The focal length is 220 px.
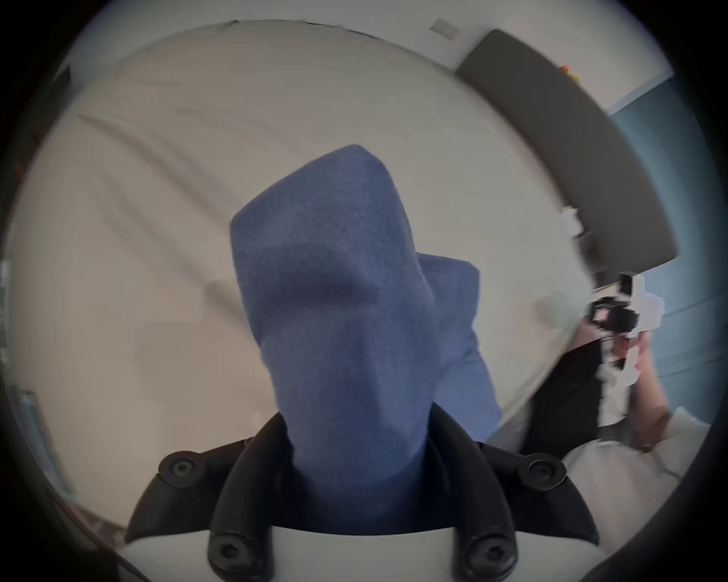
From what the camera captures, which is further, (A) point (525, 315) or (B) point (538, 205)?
(B) point (538, 205)

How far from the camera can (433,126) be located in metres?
0.34

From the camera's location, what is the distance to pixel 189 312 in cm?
14.5

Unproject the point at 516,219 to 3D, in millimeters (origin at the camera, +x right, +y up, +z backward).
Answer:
(304, 145, -349)

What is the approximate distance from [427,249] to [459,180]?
0.18 m

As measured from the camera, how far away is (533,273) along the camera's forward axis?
1.077ft

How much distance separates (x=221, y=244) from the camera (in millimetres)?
157

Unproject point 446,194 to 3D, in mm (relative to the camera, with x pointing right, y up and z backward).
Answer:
(119, 140, -277)

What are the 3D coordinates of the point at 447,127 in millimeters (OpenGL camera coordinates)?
(183, 364, -362)

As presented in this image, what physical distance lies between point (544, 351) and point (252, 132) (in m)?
0.58

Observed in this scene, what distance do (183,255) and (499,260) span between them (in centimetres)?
39.0

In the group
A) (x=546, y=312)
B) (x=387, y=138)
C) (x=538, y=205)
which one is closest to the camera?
(x=387, y=138)

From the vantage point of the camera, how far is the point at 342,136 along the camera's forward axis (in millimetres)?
236

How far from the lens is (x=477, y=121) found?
0.47 m

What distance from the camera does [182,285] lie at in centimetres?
14.3

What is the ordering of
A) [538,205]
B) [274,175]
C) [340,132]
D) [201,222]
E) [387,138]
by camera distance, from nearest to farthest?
1. [201,222]
2. [274,175]
3. [340,132]
4. [387,138]
5. [538,205]

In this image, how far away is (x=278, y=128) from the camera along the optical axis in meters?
0.20

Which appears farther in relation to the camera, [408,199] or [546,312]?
[546,312]

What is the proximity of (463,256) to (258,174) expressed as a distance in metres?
0.26

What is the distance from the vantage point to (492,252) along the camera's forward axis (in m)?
0.28

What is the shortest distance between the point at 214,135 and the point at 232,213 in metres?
0.13

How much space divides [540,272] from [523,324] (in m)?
0.15

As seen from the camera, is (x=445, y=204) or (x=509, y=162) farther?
(x=509, y=162)
